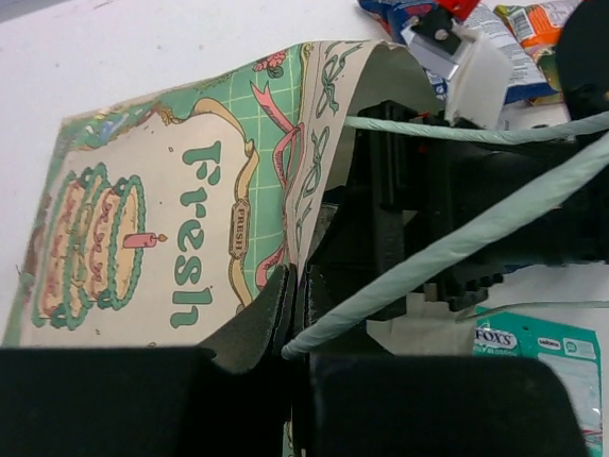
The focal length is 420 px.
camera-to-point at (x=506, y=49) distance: 399 millimetres
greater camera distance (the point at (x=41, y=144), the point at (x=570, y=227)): The point at (x=41, y=144)
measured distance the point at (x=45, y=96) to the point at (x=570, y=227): 480 millimetres
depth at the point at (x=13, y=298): 378 millimetres
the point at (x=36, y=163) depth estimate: 412 millimetres
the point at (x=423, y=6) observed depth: 418 millimetres
